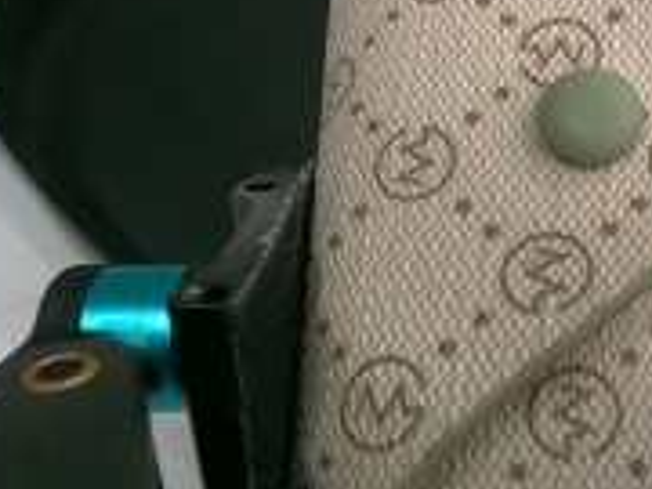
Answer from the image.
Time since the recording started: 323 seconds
Operator: Of the two, the surface at (x=226, y=208) and the beige patterned pouch at (x=541, y=222), which one is farther back?
Robot: the surface at (x=226, y=208)
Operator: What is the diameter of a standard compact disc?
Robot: A standard compact disc is 12 centimetres in diameter.
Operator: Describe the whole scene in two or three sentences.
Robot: A black mechanical part with a shiny teal section is on the left, right beside a beige fabric item on the right. The fabric is printed with brown circular logos and dots, and has a green fastener and green trim. A dark, rounded shape and a pale area are visible behind them.
Operator: Is the surface at (x=316, y=103) located more distant from the camera compared to the surface at (x=443, y=59)?
Robot: yes
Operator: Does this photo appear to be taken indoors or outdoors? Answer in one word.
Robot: Indoors
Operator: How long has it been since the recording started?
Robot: 323 seconds
Operator: Say how far the beige patterned pouch at (x=541, y=222) is from the surface at (x=443, y=59).
Robot: ~2.4cm
Operator: What's the depth of the surface at (x=16, y=103) in this frame?
Robot: ~21.0cm
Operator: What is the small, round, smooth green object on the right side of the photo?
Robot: It looks like a green button or snap fastener.
